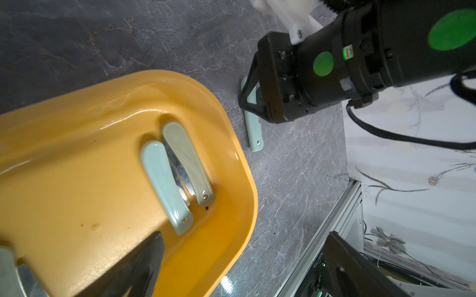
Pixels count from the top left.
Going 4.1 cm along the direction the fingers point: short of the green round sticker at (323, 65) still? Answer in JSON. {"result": true}
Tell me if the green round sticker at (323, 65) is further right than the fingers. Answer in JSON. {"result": true}
